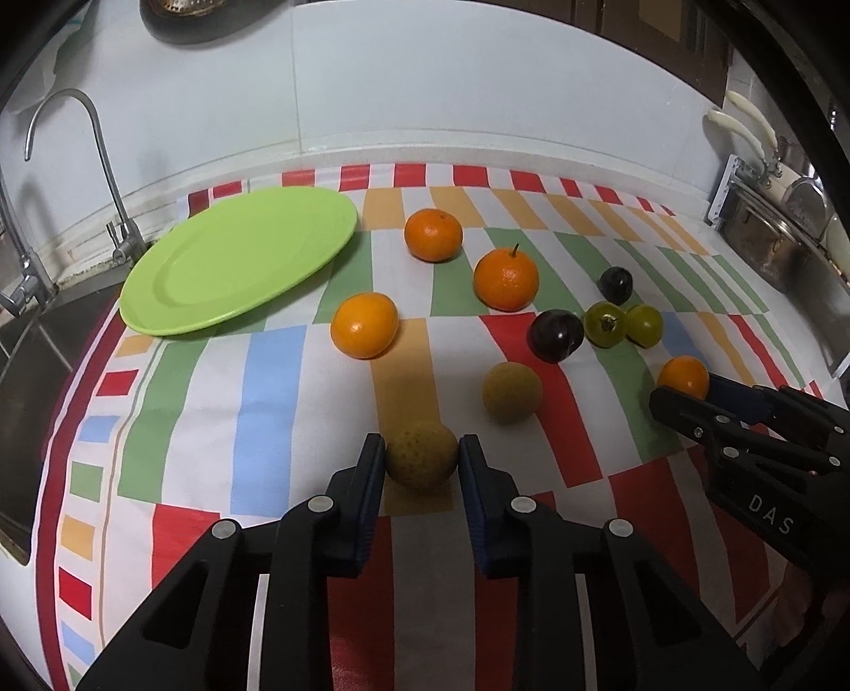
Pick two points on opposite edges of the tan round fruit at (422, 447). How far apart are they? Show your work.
Real size: about 2.8 cm
Opposite edges: (422, 419), (422, 494)
Apparent size = 494 - 419 = 75 px
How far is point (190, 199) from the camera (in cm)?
30.3
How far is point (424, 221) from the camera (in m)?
0.21
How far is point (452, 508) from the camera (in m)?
0.12
